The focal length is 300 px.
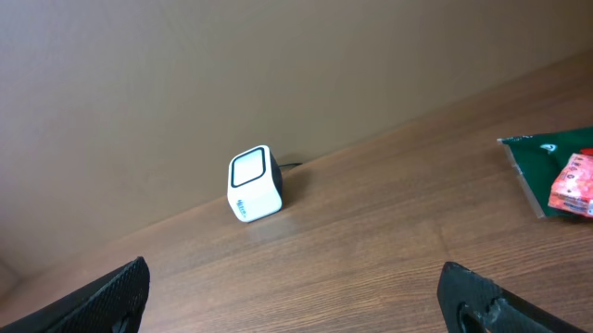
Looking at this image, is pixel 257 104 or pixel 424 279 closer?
pixel 424 279

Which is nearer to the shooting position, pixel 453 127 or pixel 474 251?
pixel 474 251

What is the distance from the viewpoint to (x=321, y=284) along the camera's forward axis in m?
0.340

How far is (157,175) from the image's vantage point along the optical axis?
687 millimetres

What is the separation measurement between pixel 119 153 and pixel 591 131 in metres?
0.795

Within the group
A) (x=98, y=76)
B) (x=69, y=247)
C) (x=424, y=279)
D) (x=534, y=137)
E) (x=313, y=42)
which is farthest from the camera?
(x=69, y=247)

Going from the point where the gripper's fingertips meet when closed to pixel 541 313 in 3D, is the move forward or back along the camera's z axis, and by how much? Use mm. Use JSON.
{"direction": "back", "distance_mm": 31}

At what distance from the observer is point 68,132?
65.2cm

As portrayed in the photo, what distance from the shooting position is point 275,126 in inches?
24.31

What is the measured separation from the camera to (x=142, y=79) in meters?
0.590

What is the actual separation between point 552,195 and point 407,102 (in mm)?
349

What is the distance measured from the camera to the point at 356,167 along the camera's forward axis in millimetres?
530

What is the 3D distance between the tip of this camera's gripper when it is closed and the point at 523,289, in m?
0.243

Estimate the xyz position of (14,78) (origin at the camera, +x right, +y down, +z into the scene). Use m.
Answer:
(-0.567, -0.177, 0.605)

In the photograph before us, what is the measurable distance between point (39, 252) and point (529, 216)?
108.8 cm

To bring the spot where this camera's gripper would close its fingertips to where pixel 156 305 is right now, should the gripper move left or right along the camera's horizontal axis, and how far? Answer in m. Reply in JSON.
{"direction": "left", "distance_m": 0.208}

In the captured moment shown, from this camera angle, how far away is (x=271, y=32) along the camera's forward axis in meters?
0.538

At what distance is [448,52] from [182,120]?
0.528 meters

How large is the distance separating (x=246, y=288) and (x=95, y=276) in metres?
0.448

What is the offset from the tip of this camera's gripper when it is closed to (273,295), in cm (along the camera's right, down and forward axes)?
(-2.4, 12.1, 26.4)

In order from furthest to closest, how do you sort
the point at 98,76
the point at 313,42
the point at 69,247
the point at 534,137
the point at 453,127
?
the point at 69,247
the point at 98,76
the point at 313,42
the point at 453,127
the point at 534,137

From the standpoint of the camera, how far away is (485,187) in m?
0.351

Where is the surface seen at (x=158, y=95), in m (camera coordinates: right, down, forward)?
(-0.271, -0.140, 0.602)

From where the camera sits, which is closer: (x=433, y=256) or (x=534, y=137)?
(x=433, y=256)

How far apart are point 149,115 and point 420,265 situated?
57.3cm

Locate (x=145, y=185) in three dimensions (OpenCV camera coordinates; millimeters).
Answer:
(-348, 47, 701)

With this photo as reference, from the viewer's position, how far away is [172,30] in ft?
1.791
